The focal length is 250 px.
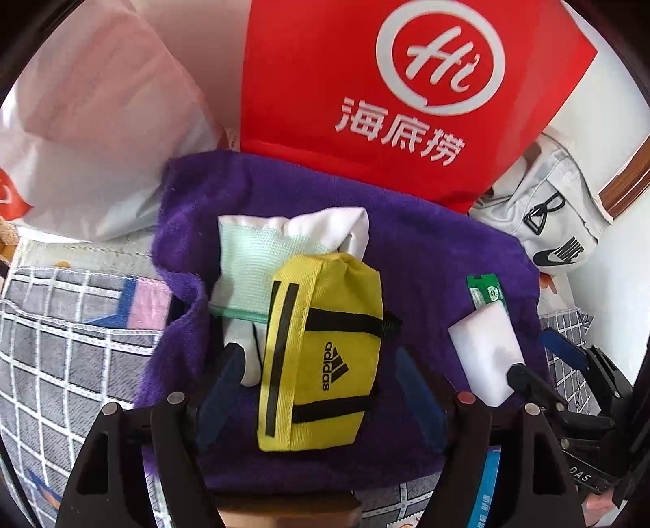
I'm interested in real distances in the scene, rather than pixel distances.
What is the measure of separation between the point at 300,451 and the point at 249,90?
221mm

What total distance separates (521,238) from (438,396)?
0.878ft

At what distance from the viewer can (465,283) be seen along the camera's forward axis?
8.56 inches

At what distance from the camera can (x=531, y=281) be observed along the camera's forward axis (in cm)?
20.9

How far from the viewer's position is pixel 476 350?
16.3 centimetres

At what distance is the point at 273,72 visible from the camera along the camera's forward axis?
0.108 metres

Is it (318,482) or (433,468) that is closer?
(318,482)

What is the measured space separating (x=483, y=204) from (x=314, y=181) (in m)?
0.211

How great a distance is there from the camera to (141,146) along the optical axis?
3.97 inches

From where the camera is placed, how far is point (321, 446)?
114mm

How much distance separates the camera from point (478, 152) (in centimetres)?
14.8

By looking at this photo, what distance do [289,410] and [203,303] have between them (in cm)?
6.8

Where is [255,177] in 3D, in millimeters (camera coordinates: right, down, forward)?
(-48, -76, 166)

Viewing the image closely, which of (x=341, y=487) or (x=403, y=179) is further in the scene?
(x=403, y=179)

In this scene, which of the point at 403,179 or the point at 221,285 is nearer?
the point at 221,285

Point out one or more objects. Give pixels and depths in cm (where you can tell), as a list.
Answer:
- yellow pouch (321, 352): 12.0 cm
- mesh bag (264, 260)
- checked cloth (60, 333)

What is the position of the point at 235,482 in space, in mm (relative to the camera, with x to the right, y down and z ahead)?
(-40, 93, 83)

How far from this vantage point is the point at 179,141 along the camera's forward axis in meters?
0.127
